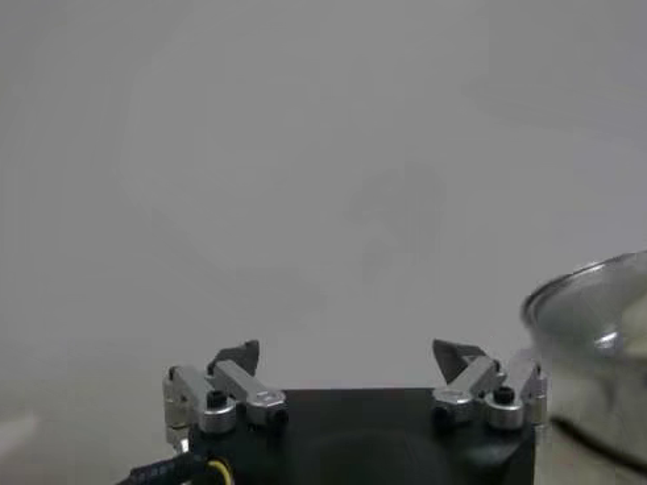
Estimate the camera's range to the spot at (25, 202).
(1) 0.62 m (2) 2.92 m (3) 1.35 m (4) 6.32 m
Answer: (1) 0.62 m
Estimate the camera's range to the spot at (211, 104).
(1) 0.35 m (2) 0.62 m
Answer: (2) 0.62 m
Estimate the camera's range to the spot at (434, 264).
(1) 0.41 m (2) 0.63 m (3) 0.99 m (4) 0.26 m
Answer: (2) 0.63 m
